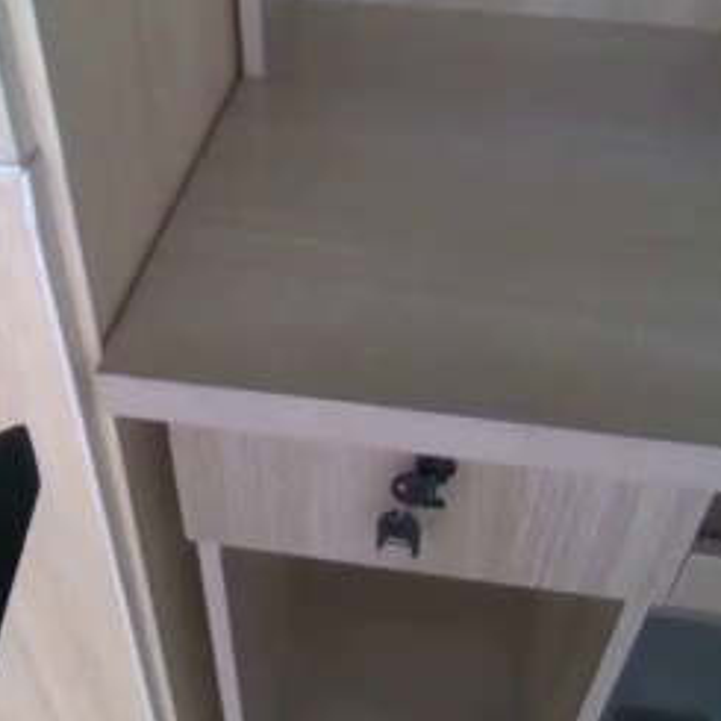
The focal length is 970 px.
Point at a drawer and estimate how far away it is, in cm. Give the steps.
Location: (289, 495)
Endpoints: (177, 481), (632, 541)
Size in pixels = sqrt((632 - 177)**2 + (541 - 481)**2) = 459 px
Physical size ~ 25.3 cm
Depth = focal length * physical size / size in pixels = 970 * 25.3 / 459 = 53.5 cm
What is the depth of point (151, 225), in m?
0.537
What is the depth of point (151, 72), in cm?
50.3
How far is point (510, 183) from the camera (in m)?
0.588
